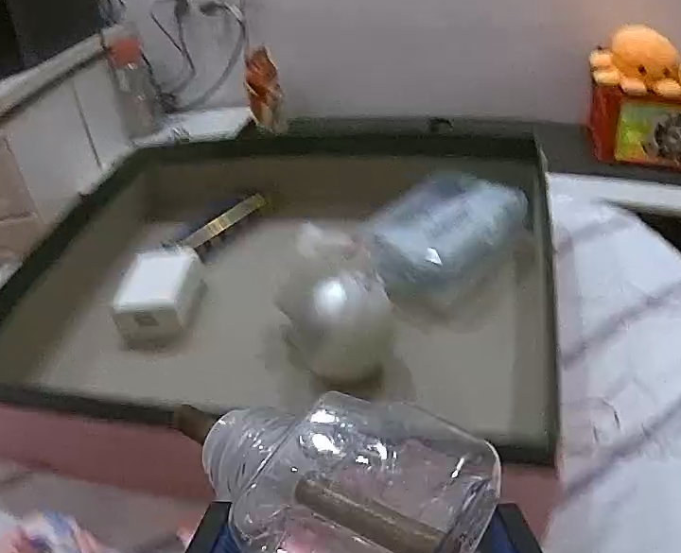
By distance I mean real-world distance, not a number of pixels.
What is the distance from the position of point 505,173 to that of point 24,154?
103.3cm

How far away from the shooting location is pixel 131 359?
0.299 metres

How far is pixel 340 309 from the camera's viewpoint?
0.240 meters

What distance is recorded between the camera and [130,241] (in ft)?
1.308

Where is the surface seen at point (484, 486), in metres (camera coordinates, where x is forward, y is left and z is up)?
(0.114, -0.030, -0.043)

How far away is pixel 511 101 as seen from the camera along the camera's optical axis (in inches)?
50.48

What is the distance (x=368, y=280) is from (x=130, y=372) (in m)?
0.136

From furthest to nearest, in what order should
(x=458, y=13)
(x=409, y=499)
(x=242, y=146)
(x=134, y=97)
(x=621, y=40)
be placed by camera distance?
1. (x=134, y=97)
2. (x=458, y=13)
3. (x=621, y=40)
4. (x=242, y=146)
5. (x=409, y=499)

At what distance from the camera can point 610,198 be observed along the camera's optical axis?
0.983m

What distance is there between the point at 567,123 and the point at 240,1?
0.816m

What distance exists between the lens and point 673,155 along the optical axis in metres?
1.040

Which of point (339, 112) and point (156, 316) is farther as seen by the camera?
point (339, 112)

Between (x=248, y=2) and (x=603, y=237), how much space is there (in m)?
1.194

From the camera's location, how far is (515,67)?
1236 millimetres

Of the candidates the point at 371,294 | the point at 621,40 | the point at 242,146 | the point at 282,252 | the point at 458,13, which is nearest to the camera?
the point at 371,294

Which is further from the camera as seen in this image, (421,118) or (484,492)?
(421,118)

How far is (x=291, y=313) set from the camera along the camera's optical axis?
0.853 feet

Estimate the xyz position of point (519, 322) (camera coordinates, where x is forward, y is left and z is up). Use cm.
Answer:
(28.1, -8.9, -2.2)

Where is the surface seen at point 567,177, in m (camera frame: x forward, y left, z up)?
(1.053, -0.431, 0.202)

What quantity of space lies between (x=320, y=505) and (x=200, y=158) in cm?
33.1

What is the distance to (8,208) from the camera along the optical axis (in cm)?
108.4

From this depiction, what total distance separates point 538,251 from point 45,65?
117.7cm

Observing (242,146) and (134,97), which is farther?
(134,97)
